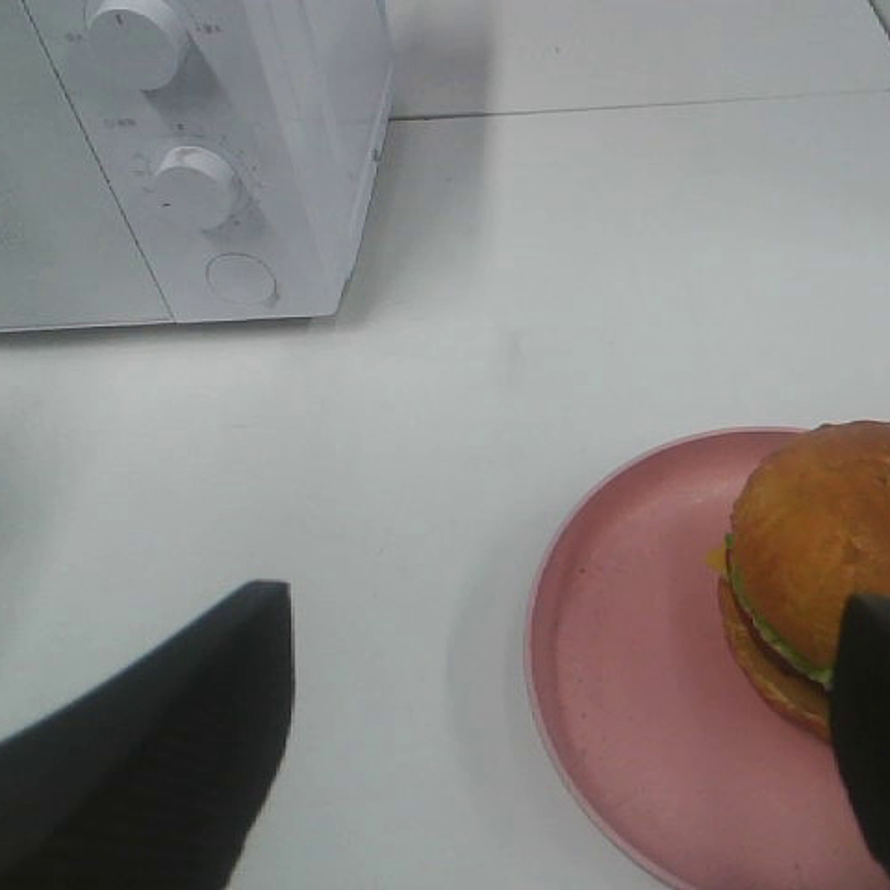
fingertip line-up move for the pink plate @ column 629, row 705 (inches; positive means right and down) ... [+1.0, +6.6]
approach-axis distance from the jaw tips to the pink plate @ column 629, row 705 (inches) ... 7.9
